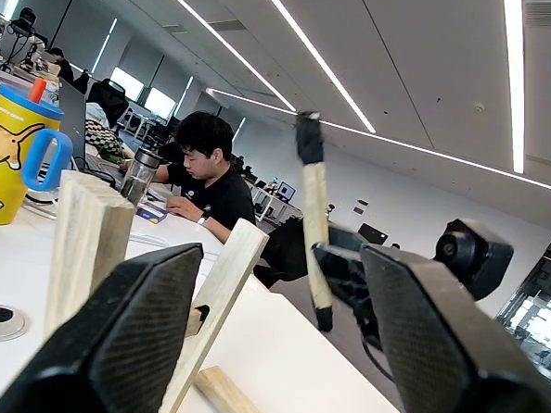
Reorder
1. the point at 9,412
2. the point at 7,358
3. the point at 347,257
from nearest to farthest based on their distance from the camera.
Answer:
the point at 9,412 < the point at 347,257 < the point at 7,358

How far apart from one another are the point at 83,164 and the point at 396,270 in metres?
0.893

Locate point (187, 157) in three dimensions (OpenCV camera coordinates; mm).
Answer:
(-336, -184, 1103)

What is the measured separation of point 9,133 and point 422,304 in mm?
563

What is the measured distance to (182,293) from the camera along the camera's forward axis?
3.20 inches

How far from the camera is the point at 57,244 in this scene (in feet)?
0.474

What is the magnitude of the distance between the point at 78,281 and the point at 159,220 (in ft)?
2.499

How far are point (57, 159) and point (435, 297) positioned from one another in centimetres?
52.5

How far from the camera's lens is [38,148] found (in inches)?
17.21

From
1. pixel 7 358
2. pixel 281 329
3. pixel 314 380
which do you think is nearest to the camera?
pixel 7 358

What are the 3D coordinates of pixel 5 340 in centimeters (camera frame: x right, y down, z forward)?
(-27.8, 13.7, 27.6)

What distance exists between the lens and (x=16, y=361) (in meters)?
0.263

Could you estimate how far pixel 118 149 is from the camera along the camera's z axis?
1395 mm

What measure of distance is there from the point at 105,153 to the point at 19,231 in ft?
3.219

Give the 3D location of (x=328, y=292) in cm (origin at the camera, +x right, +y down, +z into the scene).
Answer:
(3.4, 5.5, 17.6)

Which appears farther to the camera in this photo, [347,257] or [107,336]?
[347,257]

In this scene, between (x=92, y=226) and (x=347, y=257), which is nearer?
(x=92, y=226)

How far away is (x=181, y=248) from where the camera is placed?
8.5 centimetres

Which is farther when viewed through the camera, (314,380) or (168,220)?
(168,220)

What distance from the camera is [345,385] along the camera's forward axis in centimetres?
54.2

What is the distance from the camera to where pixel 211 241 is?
37.30 inches

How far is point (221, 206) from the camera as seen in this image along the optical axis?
115.4 cm

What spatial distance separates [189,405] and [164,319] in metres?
0.329
